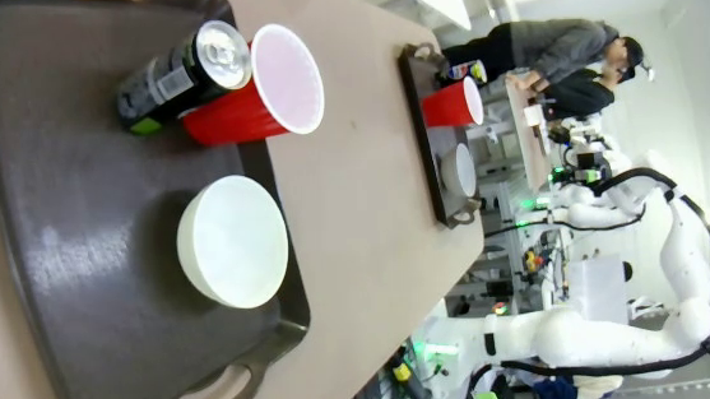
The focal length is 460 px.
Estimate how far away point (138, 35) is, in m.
0.373
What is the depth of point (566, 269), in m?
2.552
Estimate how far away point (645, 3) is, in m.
3.362
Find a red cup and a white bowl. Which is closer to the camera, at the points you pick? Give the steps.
Red cup: pixel (455, 106), depth ≈ 88.9 cm
White bowl: pixel (231, 236), depth ≈ 38.0 cm
Comparison: 38.0 < 88.9
Answer: white bowl
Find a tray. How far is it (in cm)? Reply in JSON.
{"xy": [92, 195], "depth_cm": 32.5}
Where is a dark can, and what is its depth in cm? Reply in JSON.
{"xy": [208, 65], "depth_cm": 29.0}
